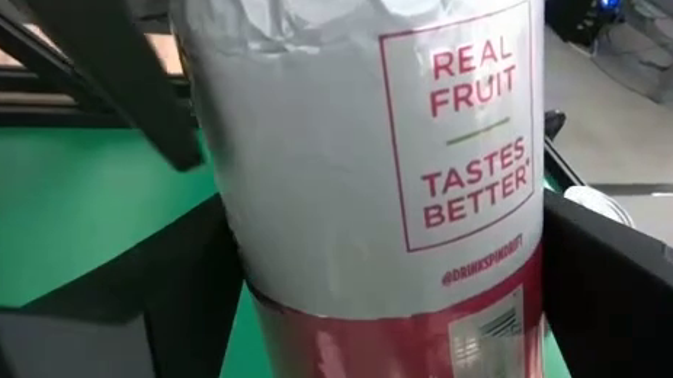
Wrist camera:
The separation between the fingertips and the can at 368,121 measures 2.0 in.
